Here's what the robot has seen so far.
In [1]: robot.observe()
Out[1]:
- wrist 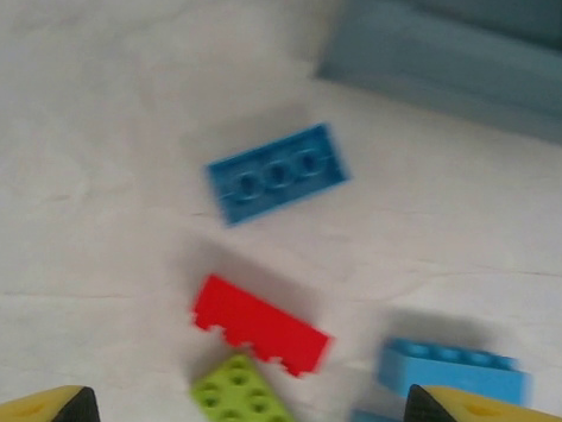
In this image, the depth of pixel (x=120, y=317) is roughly 23 centimeters.
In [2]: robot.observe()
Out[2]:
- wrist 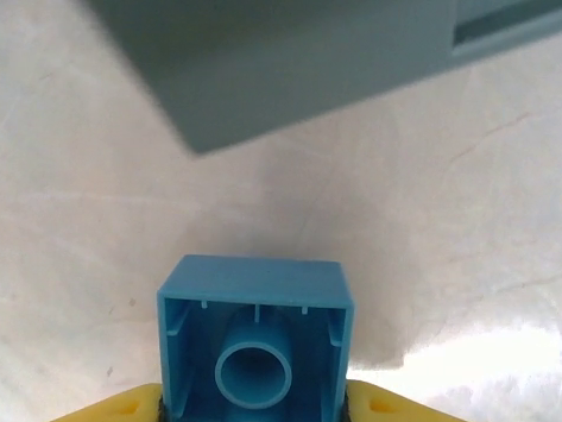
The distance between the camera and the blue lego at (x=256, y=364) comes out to 8 centimeters.
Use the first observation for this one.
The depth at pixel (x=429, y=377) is 22 centimeters.
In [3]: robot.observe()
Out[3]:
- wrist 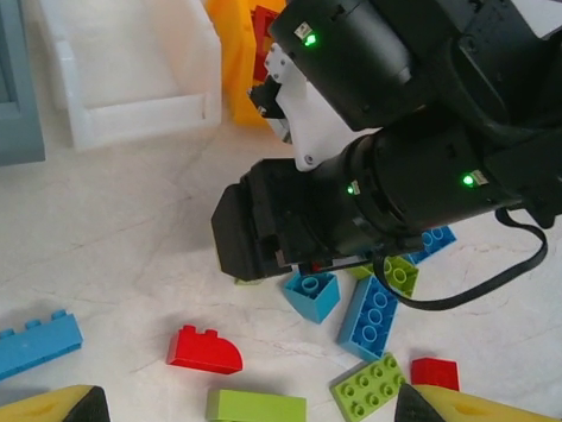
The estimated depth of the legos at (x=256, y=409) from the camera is 30 centimeters.
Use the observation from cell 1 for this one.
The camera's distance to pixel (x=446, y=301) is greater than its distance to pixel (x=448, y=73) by 4 centimeters.
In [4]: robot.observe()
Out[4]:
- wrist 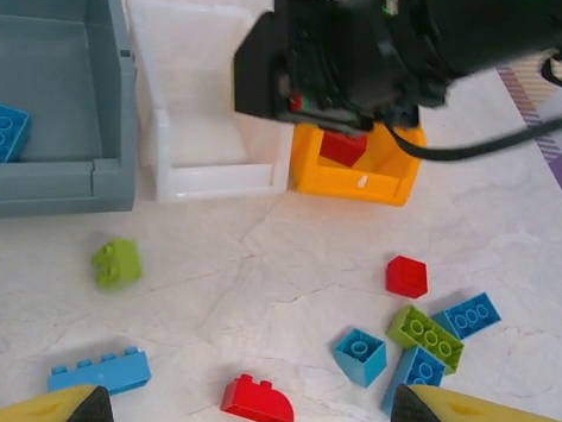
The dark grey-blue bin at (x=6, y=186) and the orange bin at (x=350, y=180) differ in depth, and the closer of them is the dark grey-blue bin.
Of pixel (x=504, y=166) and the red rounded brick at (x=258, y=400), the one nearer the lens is the red rounded brick at (x=258, y=400).
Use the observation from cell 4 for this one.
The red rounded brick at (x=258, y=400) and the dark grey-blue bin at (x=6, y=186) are 23 centimeters apart.
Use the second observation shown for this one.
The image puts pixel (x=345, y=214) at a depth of 10 centimeters.
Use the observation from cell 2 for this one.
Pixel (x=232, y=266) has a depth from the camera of 9 centimeters.
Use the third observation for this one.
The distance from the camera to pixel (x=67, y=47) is 31 centimeters.
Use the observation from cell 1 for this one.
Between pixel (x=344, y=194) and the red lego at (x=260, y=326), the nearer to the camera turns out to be the red lego at (x=260, y=326).
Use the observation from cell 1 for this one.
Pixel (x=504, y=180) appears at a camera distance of 27 centimeters.
